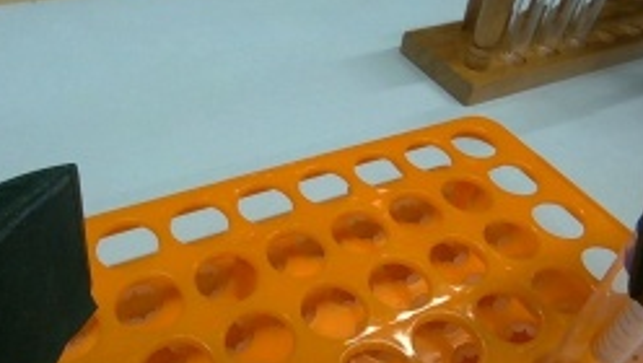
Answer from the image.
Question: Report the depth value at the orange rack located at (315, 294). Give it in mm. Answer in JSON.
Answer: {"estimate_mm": 162}

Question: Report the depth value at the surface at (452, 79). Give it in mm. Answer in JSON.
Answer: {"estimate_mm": 334}

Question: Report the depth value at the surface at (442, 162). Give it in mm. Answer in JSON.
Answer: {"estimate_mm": 244}

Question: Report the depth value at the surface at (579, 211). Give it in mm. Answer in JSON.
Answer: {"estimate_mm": 199}

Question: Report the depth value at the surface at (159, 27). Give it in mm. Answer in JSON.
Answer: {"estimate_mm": 365}

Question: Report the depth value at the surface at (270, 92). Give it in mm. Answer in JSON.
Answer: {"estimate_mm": 323}

